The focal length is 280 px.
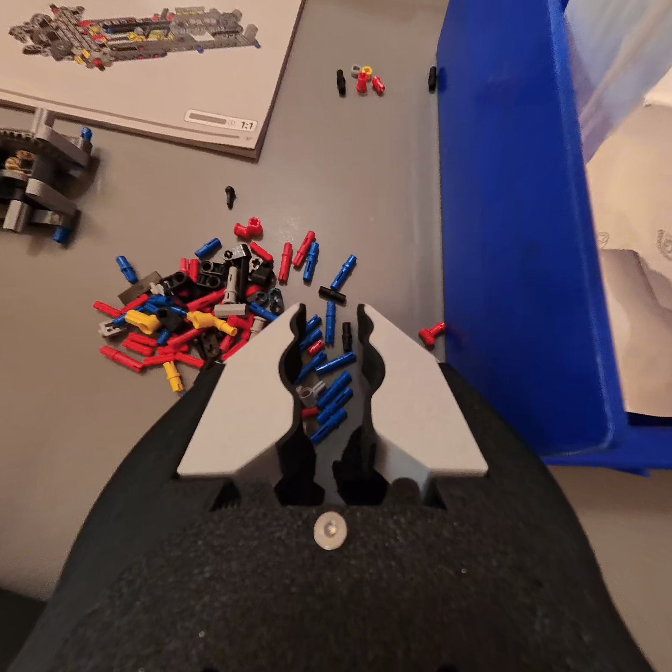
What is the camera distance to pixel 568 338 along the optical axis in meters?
0.069

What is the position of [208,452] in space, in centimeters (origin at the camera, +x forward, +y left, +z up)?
(6.7, 3.0, -2.8)

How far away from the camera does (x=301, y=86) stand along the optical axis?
19.7 cm

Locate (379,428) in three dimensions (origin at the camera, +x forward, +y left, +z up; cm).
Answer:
(7.2, -1.1, -2.4)

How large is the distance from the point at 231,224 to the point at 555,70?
156mm

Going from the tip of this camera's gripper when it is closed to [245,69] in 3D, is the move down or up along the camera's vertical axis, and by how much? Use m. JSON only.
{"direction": "up", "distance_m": 0.168}

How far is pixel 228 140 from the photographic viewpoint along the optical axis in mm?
178

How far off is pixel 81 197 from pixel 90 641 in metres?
0.216

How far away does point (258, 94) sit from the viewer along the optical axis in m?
0.190

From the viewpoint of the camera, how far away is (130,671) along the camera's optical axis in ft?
0.119

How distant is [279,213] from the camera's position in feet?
0.576

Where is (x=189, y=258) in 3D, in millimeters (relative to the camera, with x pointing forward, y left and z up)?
(166, 86, 46)

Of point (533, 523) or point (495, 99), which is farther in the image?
point (495, 99)

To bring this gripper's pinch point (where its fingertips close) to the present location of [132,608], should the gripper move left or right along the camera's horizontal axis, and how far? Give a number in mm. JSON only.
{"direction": "left", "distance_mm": 29}

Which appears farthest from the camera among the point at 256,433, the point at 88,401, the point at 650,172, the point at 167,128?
the point at 167,128

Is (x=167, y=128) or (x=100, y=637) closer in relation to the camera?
(x=100, y=637)

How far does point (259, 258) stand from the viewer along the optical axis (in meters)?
0.164

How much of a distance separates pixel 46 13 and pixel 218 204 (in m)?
0.185

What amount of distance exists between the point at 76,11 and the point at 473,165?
0.944ft

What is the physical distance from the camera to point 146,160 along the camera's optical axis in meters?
0.177

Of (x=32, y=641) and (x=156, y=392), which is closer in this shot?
(x=32, y=641)

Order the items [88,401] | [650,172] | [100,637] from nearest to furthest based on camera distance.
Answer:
[100,637] < [650,172] < [88,401]

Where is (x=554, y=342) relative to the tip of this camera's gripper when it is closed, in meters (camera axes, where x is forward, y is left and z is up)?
(-0.078, -0.058, -0.017)

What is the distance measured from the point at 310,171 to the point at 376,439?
177mm

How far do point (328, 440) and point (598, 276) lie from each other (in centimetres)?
12.6

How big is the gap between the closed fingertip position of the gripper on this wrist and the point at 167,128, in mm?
161

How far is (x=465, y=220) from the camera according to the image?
140 millimetres
